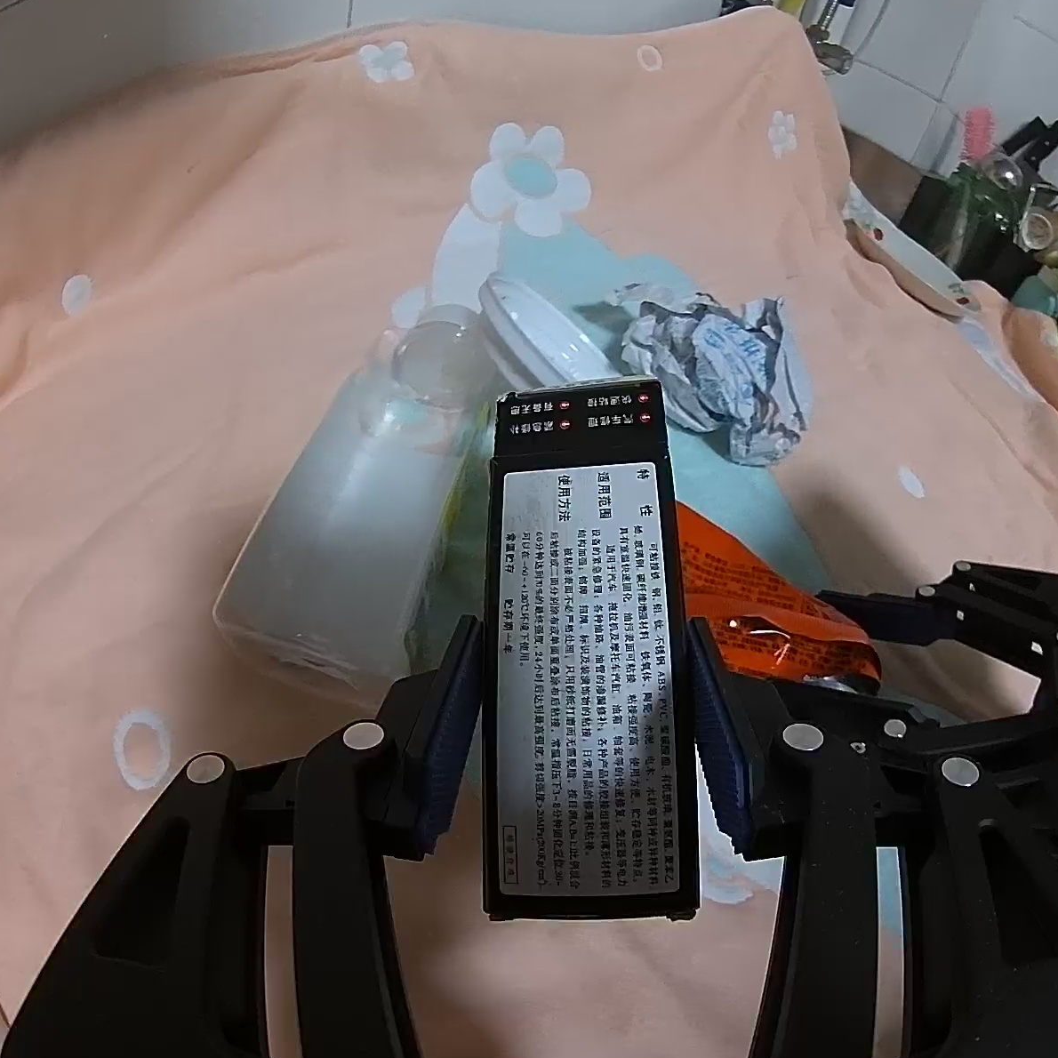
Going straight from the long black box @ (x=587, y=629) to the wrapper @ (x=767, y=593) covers 89 millimeters.
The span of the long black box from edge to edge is 42 millimeters.
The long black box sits 111 millimeters from the camera.
